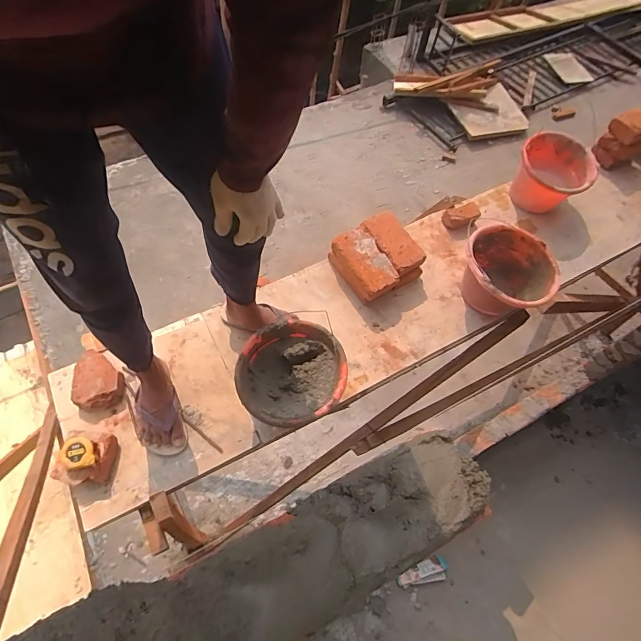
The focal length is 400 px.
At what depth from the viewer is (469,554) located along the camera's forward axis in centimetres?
191.0

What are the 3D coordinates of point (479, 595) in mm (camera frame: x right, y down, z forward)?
(718, 1243, 1827)

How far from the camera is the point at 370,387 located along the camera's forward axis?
104.8 cm

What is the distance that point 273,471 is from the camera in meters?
2.066

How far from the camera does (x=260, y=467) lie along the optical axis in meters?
2.075

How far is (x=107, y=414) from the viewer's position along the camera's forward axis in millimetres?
951

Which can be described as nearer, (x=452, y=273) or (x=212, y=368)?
(x=212, y=368)

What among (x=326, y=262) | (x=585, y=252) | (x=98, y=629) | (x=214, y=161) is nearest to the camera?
(x=98, y=629)

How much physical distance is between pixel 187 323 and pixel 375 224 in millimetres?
602

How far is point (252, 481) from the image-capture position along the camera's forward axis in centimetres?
204.4

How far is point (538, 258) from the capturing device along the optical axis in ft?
3.627

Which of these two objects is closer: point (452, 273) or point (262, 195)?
point (262, 195)

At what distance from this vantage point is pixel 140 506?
88.7 cm

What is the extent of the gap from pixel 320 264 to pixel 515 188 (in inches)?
28.32

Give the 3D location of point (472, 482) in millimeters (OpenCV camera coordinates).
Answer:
(154, 164, 411)

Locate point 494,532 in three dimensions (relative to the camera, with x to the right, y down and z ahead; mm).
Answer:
(843, 1027, 1965)

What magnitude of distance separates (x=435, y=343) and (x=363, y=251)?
32.4cm

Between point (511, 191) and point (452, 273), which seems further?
point (511, 191)

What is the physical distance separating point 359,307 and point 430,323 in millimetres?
208

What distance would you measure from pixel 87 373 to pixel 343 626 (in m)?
1.572

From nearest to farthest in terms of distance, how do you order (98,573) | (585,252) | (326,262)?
(326,262) < (585,252) < (98,573)

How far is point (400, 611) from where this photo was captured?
1775mm

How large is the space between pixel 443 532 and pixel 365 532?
0.074 m
